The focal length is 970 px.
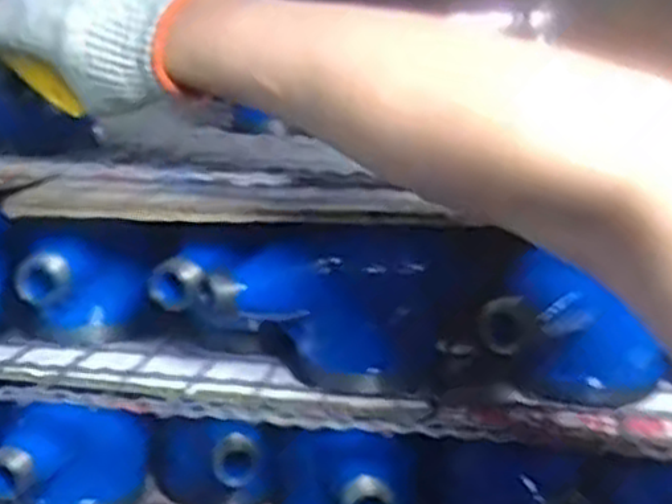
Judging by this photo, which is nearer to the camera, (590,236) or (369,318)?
(590,236)

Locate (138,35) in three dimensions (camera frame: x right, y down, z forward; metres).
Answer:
(-0.091, -0.100, 0.441)

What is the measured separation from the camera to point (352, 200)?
0.463 meters

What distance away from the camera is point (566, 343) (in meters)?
0.479

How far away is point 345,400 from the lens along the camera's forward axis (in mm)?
484

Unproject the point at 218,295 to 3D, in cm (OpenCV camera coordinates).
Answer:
(-5.6, 2.1, 46.5)

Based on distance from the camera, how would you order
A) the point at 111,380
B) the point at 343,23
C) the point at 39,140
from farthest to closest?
the point at 39,140, the point at 111,380, the point at 343,23

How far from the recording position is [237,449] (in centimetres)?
50.6

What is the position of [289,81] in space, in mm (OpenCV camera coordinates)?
(-18, -67, 377)

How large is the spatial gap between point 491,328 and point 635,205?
0.588 ft

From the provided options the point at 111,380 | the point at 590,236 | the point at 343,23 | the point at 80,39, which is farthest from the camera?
the point at 111,380

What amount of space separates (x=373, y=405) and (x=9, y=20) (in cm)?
25.9

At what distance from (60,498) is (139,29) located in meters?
0.265

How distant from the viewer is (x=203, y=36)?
412 millimetres

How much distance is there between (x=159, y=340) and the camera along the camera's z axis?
548 millimetres

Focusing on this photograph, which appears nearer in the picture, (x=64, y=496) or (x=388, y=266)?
(x=388, y=266)

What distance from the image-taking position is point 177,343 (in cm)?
54.7

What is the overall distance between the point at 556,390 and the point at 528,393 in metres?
0.018

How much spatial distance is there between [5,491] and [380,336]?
0.203m

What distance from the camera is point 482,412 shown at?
47.4 centimetres

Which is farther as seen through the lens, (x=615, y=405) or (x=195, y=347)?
(x=195, y=347)

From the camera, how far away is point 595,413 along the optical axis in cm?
46.8

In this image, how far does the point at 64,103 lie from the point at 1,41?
4.3 cm
